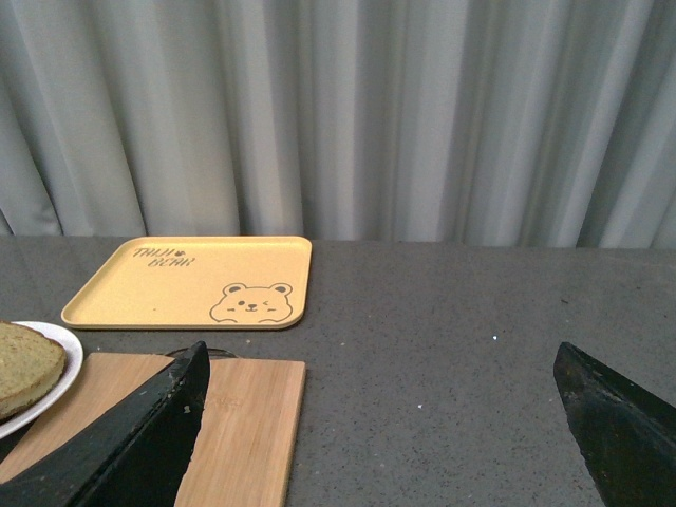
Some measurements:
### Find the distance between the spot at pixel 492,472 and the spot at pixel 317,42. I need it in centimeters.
57.6cm

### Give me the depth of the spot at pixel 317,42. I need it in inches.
23.8in

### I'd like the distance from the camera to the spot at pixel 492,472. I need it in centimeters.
35.4cm

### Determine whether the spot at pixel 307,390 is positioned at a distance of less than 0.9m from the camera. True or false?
true

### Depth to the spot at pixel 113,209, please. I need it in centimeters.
70.4cm

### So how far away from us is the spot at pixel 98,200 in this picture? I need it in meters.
0.689m

